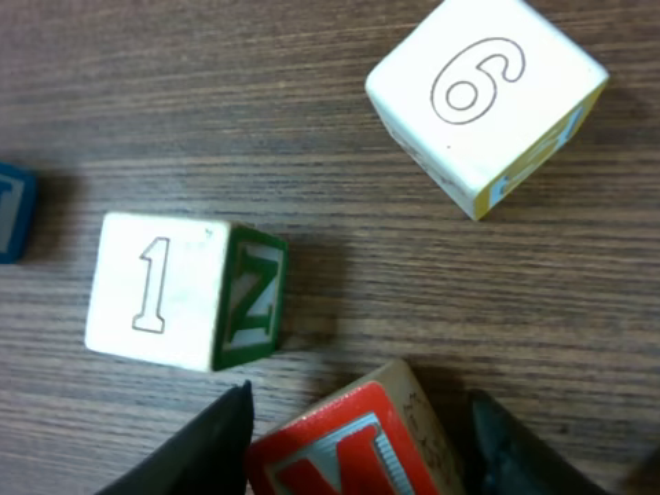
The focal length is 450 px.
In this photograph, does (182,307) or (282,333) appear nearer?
(182,307)

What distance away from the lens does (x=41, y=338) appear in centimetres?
14.4

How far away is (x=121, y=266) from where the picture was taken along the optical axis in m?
0.099

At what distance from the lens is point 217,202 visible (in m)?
0.131

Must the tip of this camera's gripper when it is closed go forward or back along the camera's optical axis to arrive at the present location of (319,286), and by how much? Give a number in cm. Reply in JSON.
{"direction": "forward", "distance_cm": 2.3}

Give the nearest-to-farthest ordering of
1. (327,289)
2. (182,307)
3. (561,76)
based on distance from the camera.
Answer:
(561,76), (182,307), (327,289)

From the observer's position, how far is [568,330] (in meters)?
0.099

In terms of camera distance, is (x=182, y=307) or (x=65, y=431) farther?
(x=65, y=431)

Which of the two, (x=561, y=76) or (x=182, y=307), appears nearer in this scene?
(x=561, y=76)

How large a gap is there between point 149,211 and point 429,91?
0.093 metres

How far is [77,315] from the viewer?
14.1 centimetres

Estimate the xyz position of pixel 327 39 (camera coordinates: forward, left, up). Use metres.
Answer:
(0.127, 0.000, 0.059)

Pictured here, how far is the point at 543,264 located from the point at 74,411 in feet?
0.454

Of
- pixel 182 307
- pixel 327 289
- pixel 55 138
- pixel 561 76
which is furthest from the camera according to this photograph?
pixel 55 138

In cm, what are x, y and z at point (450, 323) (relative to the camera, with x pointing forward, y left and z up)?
(10.7, -2.9, -1.9)

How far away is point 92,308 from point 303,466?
0.056m

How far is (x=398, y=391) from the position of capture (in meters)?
0.085

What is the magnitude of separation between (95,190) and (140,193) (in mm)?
17

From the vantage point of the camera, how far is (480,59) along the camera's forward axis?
3.15 inches

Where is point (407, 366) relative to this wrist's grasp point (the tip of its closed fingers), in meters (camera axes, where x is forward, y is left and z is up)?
(0.006, -0.012, 0.007)

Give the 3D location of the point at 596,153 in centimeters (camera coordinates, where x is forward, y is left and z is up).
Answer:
(10.2, -6.3, 2.2)

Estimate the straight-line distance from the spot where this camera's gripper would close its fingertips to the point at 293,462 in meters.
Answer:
0.019

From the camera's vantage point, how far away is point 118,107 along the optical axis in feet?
0.480

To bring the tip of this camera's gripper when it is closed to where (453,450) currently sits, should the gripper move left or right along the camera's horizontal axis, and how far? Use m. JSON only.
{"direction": "right", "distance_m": 0.021}

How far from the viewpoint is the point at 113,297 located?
0.098m

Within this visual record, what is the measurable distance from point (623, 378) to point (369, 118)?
0.088 metres

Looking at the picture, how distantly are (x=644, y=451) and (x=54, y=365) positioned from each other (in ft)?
0.525
